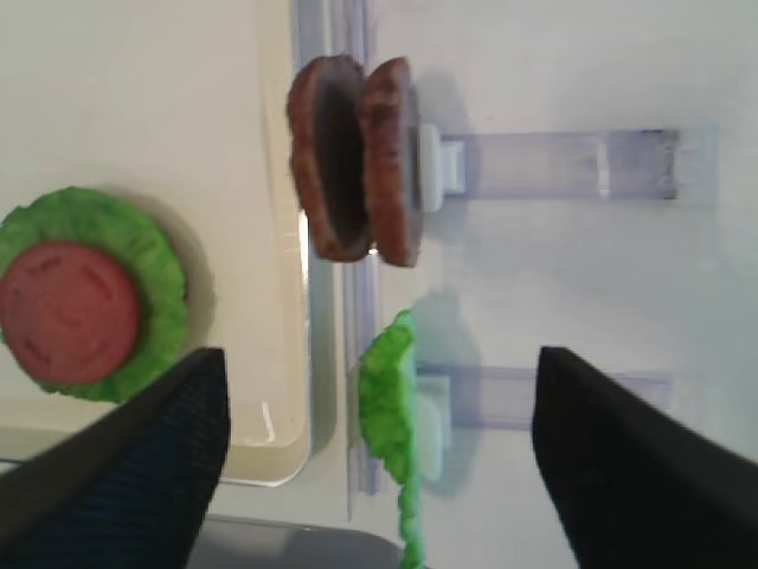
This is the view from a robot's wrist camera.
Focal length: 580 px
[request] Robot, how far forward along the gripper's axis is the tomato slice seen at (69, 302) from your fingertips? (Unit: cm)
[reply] ~17.7 centimeters
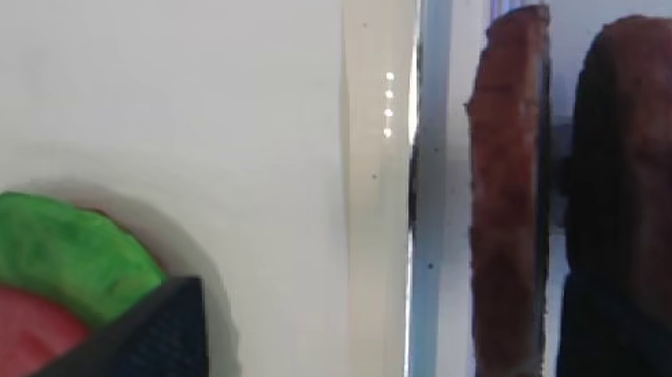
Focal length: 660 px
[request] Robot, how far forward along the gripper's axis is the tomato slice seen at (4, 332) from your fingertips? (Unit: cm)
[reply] ~7.4 centimeters
